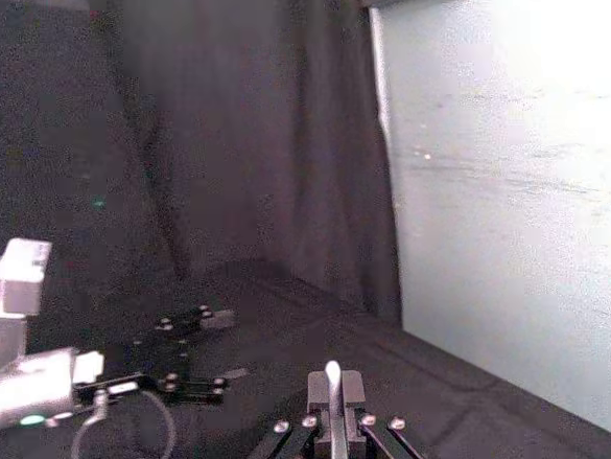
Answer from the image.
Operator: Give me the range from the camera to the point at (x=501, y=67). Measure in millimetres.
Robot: approx. 655 millimetres
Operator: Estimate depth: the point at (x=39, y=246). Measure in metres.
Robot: approx. 0.303 metres
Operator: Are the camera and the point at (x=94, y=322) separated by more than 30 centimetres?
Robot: yep
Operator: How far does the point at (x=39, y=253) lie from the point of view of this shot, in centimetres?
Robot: approx. 29.8 centimetres
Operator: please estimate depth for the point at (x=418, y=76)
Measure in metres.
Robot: approx. 0.787 metres
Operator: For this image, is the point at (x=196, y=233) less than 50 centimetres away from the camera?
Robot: nope
